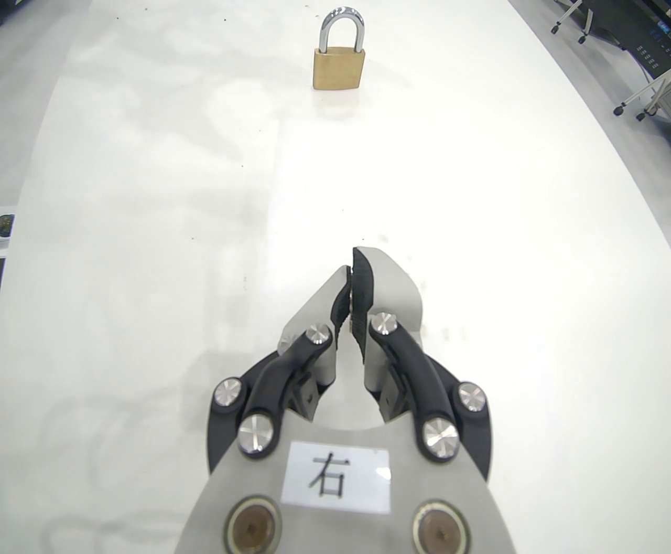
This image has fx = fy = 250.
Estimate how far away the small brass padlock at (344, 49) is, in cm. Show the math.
Actual size ≈ 4.0 cm
Endpoints: (318, 47), (364, 51)
Apparent size = √((364 - 318)² + (51 - 47)²) = 46 px
Distance from the camera = focal length × actual size / apparent size = 250 × 4.0 / 46 = 21.7 cm
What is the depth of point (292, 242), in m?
0.178
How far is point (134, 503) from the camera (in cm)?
11.5
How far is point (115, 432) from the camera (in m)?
0.126
